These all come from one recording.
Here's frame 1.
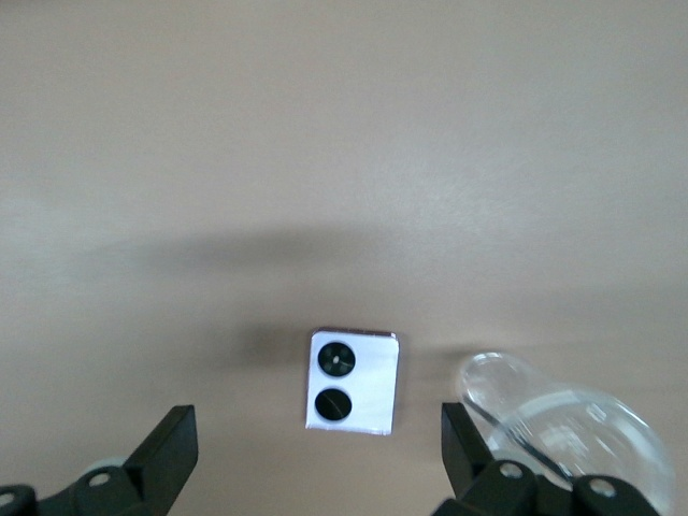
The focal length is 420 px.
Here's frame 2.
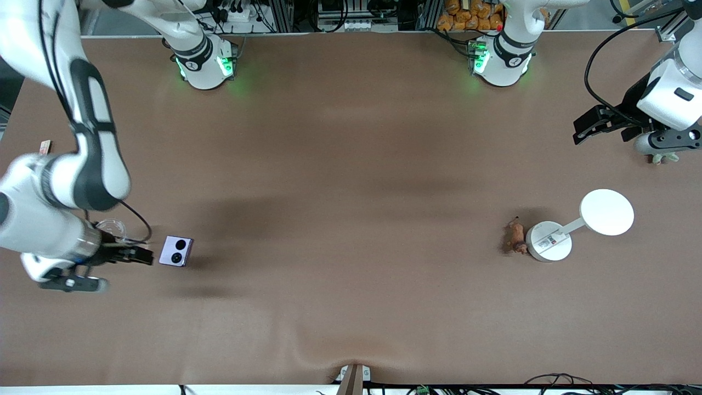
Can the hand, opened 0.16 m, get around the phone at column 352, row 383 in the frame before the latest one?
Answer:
Yes.
